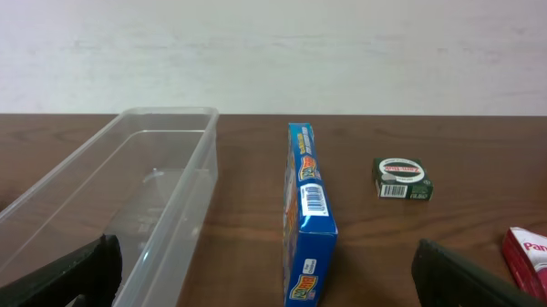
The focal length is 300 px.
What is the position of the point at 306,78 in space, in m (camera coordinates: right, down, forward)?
(0.063, -0.143, 0.569)

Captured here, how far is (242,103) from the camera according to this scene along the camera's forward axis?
1.975ft

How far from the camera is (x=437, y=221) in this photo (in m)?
0.35

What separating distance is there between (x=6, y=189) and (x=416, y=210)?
553 millimetres

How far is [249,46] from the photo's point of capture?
1.776 feet

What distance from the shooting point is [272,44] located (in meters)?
0.54

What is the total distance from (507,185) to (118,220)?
507 millimetres

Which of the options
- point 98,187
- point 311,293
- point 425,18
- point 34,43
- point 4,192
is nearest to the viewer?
point 311,293

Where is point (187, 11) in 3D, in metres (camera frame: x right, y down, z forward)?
(-0.153, -0.252, 0.518)

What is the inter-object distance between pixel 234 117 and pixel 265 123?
0.07 meters

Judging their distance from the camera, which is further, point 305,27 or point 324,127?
point 324,127

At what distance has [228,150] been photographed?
49.3 centimetres

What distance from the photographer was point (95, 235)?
33.2 cm

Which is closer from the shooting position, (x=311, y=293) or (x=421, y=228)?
(x=311, y=293)

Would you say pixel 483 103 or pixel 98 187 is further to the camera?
pixel 483 103

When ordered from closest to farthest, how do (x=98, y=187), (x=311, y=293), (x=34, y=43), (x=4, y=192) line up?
(x=311, y=293), (x=98, y=187), (x=4, y=192), (x=34, y=43)

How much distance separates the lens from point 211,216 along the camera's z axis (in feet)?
1.17

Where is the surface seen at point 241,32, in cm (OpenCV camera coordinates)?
(-5.9, -21.8, 53.0)

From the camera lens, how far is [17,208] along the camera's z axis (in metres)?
0.23

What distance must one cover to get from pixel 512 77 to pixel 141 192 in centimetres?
67.6

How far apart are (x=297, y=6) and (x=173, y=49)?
24.2 cm

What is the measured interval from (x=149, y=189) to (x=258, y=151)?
0.581 feet

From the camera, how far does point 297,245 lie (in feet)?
0.69
